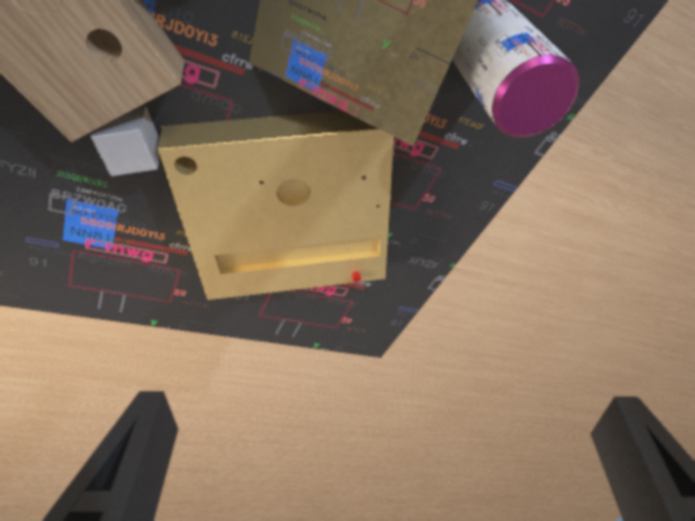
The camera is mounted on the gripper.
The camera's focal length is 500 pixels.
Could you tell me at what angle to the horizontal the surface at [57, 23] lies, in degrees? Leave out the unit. 0
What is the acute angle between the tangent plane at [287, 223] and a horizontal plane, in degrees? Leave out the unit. 0
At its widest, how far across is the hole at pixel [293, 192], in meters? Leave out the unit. 0.034
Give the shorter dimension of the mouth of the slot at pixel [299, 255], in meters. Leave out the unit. 0.031
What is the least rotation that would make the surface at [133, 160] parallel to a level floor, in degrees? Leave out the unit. 0
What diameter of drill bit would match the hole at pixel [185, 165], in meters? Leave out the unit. 0.021
